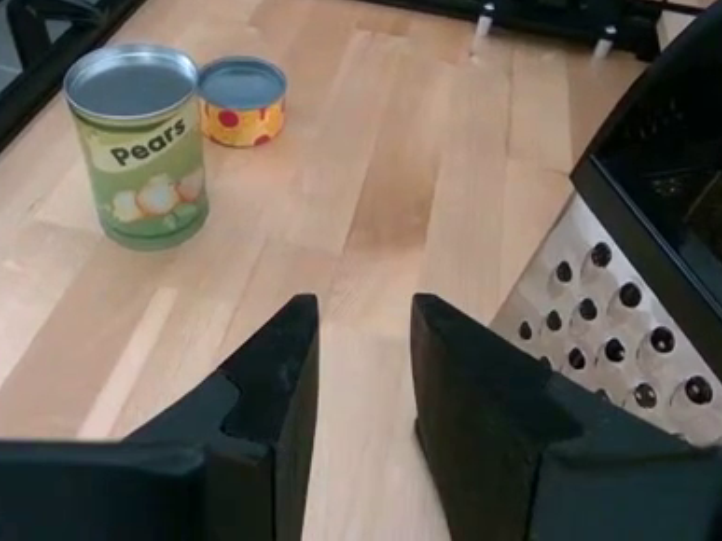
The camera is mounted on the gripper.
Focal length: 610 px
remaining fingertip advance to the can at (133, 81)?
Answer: 21.8 centimetres
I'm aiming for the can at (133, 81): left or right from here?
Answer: left
